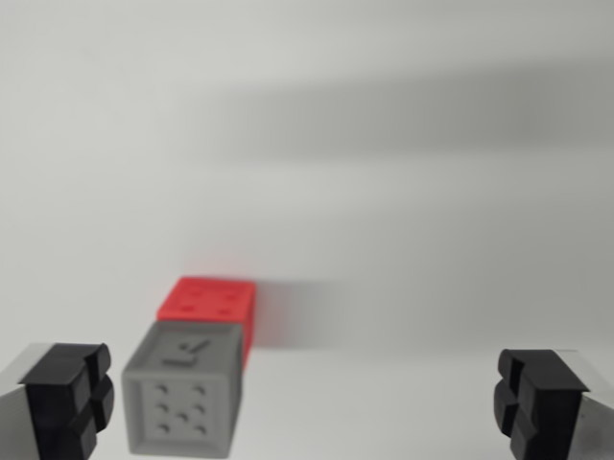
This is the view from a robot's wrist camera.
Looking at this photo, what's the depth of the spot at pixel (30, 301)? 14.1 inches
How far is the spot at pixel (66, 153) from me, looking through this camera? 12.8 inches
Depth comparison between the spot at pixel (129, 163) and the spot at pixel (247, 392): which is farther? the spot at pixel (247, 392)
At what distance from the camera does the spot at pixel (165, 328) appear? 11.7 inches
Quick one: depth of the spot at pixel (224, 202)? 13.1 inches
